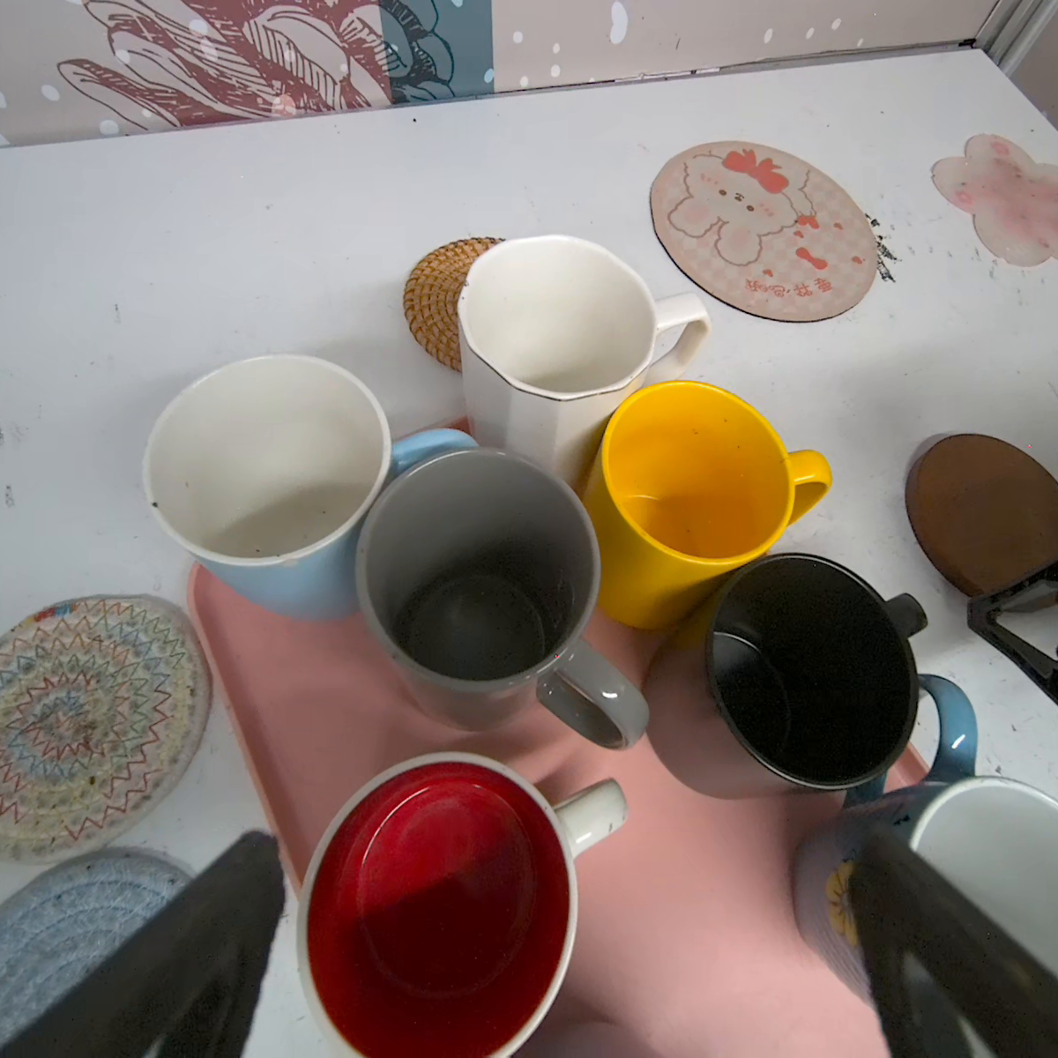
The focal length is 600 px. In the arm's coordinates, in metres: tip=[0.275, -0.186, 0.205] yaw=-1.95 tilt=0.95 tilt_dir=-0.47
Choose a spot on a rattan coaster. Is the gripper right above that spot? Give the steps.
Rattan coaster: at (439, 273)
Going straight down, the gripper lands at: (500, 851)
Error right in the image ≈ -0.053 m
Error up in the image ≈ 0.313 m
Image right, in the arm's axes = (cos(yaw), sin(yaw)) = (cos(-1.95), sin(-1.95)) = (-0.370, -0.929)
Image up, in the arm's axes = (-sin(yaw), cos(yaw)) = (0.929, -0.370)
Move = error right * image right + error up * image up = -0.053 * (-0.370, -0.929) + 0.313 * (0.929, -0.370) = (0.310, -0.067) m
New position = tip + move = (0.275, -0.186) + (0.310, -0.067) = (0.585, -0.253) m
Length of the move = sqrt(0.310^2 + (-0.067)^2) = 0.317 m
Lined up (within 0.02 m)? 0.317 >= 0.02, so no
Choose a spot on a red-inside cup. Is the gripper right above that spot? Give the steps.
Red-inside cup: at (439, 887)
Going straight down, the gripper lands at: (500, 851)
Error right in the image ≈ -0.024 m
Error up in the image ≈ -0.012 m
Image right, in the arm's axes = (cos(yaw), sin(yaw)) = (cos(-1.95), sin(-1.95)) = (-0.370, -0.929)
Image up, in the arm's axes = (-sin(yaw), cos(yaw)) = (0.929, -0.370)
Move = error right * image right + error up * image up = -0.024 * (-0.370, -0.929) + (-0.012) * (0.929, -0.370) = (-0.002, 0.027) m
New position = tip + move = (0.275, -0.186) + (-0.002, 0.027) = (0.273, -0.159) m
Length of the move = sqrt((-0.002)^2 + 0.027^2) = 0.027 m
Lined up (within 0.02 m)? 0.027 >= 0.02, so no
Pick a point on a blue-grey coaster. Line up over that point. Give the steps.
Blue-grey coaster: at (57, 927)
Going straight down, the gripper lands at: (500, 851)
Error right in the image ≈ -0.172 m
Error up in the image ≈ -0.024 m
Image right, in the arm's axes = (cos(yaw), sin(yaw)) = (cos(-1.95), sin(-1.95)) = (-0.370, -0.929)
Image up, in the arm's axes = (-sin(yaw), cos(yaw)) = (0.929, -0.370)
Move = error right * image right + error up * image up = -0.172 * (-0.370, -0.929) + (-0.024) * (0.929, -0.370) = (0.041, 0.169) m
New position = tip + move = (0.275, -0.186) + (0.041, 0.169) = (0.316, -0.017) m
Length of the move = sqrt(0.041^2 + 0.169^2) = 0.174 m
Lined up before the move (within 0.02 m)? 0.174 >= 0.02, so no
